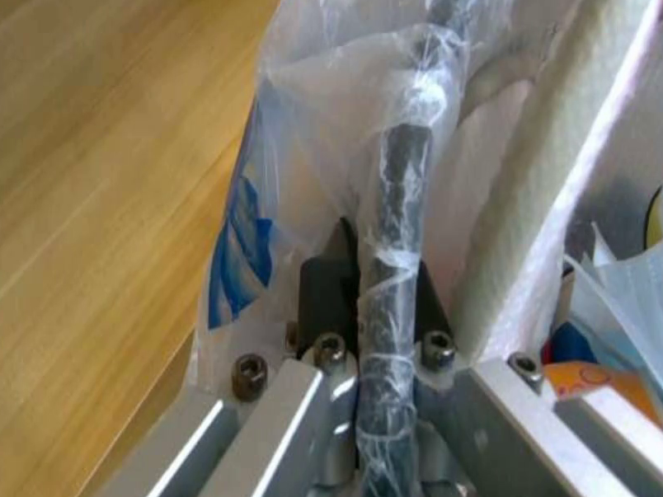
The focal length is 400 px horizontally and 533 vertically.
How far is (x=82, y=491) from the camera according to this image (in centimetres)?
25.9

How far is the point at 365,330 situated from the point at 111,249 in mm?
281

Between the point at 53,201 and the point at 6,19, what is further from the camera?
the point at 6,19

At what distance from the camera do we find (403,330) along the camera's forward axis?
96 mm

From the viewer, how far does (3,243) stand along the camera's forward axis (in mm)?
302

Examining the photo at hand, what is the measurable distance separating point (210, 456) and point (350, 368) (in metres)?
0.035

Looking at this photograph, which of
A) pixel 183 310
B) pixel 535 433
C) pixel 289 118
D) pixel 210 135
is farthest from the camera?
pixel 210 135

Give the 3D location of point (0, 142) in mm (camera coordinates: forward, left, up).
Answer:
(329, 277, 67)

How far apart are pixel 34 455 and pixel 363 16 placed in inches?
11.54

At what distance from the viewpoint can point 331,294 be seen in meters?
0.113

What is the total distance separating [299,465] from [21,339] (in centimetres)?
29.6

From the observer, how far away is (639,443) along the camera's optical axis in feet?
0.242

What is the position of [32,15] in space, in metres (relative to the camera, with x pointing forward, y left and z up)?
(0.376, 0.284, 0.167)

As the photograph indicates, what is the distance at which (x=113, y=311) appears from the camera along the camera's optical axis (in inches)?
11.68

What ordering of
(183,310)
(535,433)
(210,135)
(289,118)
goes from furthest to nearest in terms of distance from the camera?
(210,135), (183,310), (289,118), (535,433)

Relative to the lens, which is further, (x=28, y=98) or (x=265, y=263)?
(x=28, y=98)

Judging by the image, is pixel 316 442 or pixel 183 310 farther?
pixel 183 310

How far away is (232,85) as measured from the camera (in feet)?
1.251

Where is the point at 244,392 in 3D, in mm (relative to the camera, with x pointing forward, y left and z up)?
(92, 20, -25)

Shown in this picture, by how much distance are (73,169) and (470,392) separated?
13.85 inches

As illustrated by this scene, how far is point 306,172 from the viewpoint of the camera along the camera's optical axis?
130 millimetres

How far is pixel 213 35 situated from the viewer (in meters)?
0.400
